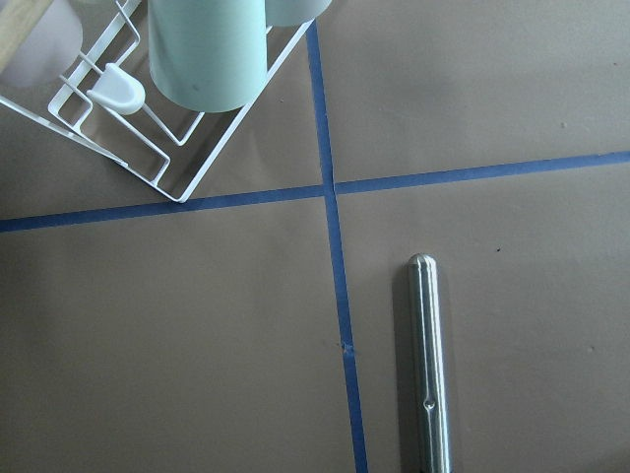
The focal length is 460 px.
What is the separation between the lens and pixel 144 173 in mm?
376

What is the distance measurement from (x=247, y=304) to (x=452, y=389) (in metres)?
0.18

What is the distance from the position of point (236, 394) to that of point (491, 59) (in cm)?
35.3

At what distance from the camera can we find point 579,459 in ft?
1.25

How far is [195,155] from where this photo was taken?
378mm

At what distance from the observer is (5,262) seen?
1.220 feet

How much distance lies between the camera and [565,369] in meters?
0.38

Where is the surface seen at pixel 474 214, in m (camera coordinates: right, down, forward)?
(0.134, -0.021, 0.385)

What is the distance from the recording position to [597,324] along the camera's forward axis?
0.39m

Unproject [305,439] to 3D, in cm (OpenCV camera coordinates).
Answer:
(-0.8, 16.4, 37.5)

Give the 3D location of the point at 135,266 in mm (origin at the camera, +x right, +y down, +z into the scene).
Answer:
(-147, 22, 375)

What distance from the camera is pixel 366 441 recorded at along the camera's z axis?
1.236ft

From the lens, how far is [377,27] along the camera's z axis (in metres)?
0.39

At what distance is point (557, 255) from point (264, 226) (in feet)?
0.81

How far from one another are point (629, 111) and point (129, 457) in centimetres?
51.0

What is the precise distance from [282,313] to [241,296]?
36 mm

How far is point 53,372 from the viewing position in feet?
1.22

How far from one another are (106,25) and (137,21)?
0.03 m
